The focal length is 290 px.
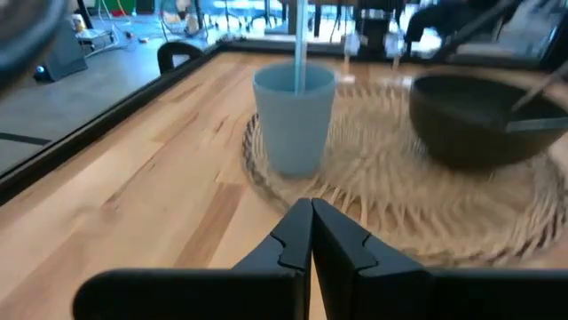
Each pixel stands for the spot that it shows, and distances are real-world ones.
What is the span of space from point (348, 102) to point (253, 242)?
0.302 meters

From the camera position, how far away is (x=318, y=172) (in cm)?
32.1

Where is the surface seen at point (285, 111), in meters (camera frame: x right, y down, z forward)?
(-0.001, -0.045, 0.251)

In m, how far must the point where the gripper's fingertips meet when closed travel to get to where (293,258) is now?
0.048

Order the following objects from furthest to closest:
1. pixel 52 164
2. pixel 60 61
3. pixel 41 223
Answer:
pixel 60 61 > pixel 52 164 > pixel 41 223

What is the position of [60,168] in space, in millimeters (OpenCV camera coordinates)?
(-263, 6, 332)

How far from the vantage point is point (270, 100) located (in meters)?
0.249

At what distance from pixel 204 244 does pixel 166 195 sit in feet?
0.267

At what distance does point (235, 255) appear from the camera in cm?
23.7

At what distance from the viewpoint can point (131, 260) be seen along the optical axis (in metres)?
0.232

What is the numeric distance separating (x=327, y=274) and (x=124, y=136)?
39.1 cm

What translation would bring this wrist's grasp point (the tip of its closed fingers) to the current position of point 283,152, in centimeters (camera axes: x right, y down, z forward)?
(-1.3, -3.0, 17.9)

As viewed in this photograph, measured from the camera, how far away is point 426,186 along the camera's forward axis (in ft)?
0.983

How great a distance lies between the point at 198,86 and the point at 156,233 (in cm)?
34.8

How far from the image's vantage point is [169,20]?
13.033ft

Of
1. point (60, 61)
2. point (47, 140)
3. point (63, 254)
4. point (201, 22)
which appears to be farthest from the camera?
point (201, 22)

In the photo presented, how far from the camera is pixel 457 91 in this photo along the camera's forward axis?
361 mm

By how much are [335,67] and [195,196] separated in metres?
0.453

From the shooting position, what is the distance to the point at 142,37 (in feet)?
12.851

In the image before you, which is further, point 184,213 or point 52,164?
point 52,164

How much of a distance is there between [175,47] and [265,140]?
1.470 ft

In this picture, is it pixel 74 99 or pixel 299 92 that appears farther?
pixel 74 99

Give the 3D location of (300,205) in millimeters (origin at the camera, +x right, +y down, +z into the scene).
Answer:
(5, 15, 98)

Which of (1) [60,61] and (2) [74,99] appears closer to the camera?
(2) [74,99]

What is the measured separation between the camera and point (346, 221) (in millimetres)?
84

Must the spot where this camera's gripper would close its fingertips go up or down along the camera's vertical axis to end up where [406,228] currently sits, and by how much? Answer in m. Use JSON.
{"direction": "down", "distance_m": 0.039}

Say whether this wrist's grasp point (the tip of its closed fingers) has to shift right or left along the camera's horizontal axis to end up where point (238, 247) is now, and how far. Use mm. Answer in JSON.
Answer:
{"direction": "left", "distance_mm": 50}
